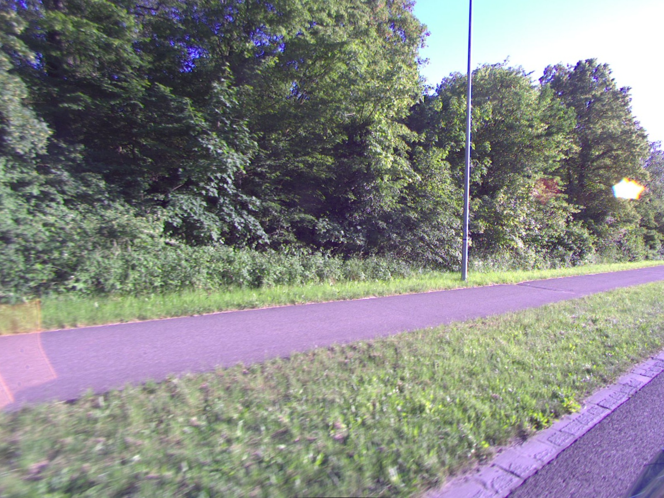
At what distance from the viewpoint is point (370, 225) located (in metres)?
13.4

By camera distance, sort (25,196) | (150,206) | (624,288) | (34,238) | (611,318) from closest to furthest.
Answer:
(34,238), (611,318), (25,196), (150,206), (624,288)

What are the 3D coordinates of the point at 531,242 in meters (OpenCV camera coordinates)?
(10.02, -0.31, 20.40)

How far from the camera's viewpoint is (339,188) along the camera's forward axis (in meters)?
12.6

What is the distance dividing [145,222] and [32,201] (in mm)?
2288

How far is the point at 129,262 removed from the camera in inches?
317

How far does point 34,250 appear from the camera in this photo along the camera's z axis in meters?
7.26

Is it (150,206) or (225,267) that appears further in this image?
(150,206)

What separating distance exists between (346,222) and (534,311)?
6392 mm

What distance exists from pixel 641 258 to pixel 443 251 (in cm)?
2433

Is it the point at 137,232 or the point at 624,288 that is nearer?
the point at 137,232

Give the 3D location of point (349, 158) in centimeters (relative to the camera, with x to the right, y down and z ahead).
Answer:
(53, -264, 1246)

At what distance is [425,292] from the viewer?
1106cm

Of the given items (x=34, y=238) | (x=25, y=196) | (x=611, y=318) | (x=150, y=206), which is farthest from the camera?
(x=150, y=206)

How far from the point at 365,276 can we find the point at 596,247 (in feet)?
71.9

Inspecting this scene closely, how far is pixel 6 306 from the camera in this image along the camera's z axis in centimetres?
669

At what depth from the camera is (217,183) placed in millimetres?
10636

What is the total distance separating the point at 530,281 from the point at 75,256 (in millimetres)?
13960

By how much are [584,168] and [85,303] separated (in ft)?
103

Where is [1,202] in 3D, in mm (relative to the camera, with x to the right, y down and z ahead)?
(-5729, -783, 7311)

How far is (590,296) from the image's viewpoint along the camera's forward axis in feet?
37.3

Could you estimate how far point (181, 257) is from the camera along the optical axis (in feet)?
29.5

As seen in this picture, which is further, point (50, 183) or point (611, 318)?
point (50, 183)
